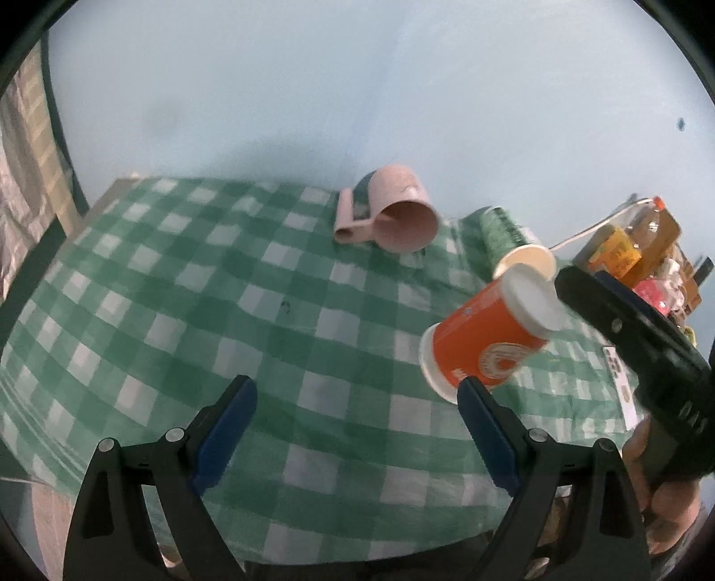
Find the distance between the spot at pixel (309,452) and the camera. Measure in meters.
The depth is 0.167 meters.

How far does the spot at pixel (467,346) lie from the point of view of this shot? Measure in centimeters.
The camera is 18.7 centimeters from the spot at pixel (467,346).

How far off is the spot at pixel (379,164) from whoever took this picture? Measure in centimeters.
Approximately 33.0 centimeters.

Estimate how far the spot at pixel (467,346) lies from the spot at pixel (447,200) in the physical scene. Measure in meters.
0.269 meters

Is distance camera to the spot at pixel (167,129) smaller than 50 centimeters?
Yes

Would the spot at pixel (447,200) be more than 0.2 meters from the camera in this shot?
Yes

